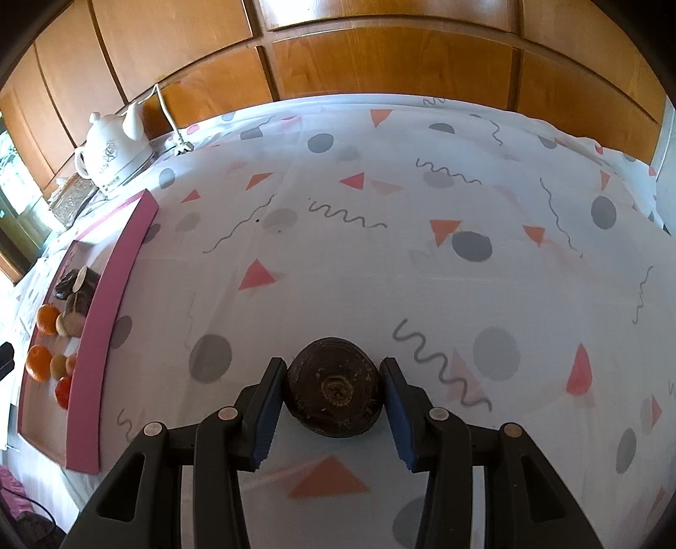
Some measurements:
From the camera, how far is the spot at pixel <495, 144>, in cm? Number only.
20.7
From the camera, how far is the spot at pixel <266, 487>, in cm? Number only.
9.6
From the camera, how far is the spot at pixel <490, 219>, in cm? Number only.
17.4
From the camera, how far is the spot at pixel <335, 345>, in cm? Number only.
11.0
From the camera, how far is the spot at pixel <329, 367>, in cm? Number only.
10.4
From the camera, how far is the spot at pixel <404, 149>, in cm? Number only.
23.7
